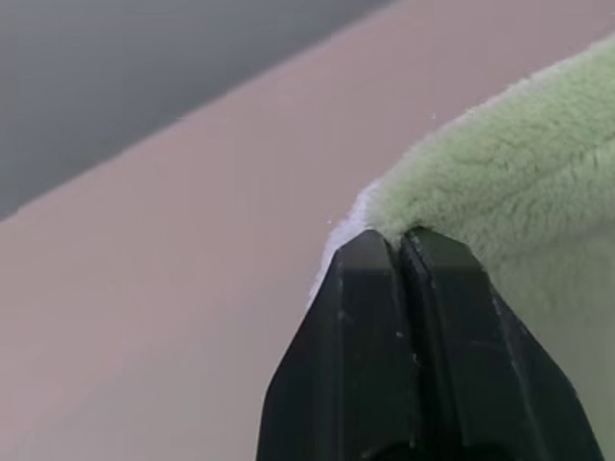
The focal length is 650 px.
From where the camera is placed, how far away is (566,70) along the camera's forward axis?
0.312ft

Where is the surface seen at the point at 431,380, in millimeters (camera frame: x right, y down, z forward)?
(13, 16, 67)

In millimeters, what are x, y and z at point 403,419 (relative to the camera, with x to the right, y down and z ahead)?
(9, 18, 62)

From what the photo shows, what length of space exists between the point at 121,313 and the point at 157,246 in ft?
0.15

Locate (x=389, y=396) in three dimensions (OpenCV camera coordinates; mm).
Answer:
(8, 16, 64)

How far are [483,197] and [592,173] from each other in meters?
0.02

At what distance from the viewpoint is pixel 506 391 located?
0.209 ft

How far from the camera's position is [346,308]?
7.4cm

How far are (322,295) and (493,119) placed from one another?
3.9cm

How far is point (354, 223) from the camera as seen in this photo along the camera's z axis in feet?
0.30

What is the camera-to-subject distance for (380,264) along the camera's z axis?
82 mm

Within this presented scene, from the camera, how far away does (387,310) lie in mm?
74

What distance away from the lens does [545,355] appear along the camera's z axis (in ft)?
0.23

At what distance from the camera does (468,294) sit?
0.07m

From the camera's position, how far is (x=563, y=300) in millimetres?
115
